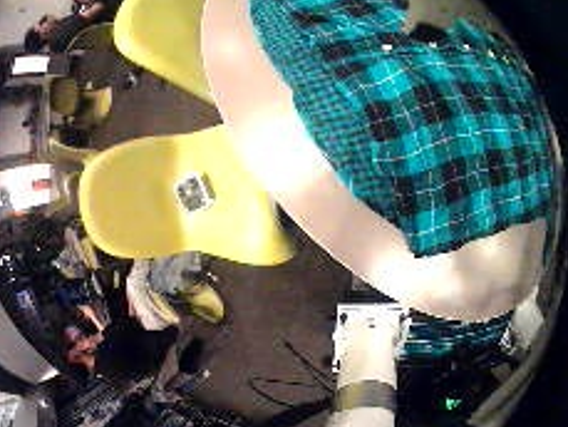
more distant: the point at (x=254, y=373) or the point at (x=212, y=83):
the point at (x=254, y=373)
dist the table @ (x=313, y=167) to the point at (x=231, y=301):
141 centimetres
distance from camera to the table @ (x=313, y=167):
23 centimetres
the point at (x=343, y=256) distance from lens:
24 centimetres
